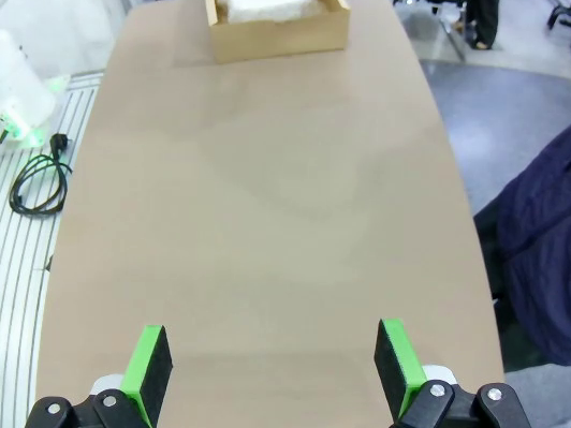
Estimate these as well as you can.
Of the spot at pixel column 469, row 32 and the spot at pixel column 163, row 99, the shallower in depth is the spot at pixel column 163, row 99.
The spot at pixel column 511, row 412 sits three inches from the camera.
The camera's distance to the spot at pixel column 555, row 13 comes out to eighty-nine inches.
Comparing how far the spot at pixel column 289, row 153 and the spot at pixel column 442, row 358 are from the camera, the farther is the spot at pixel column 289, row 153.
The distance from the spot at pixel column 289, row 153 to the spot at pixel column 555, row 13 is one hundred twenty-three inches.
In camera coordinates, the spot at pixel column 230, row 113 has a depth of twenty-four inches.
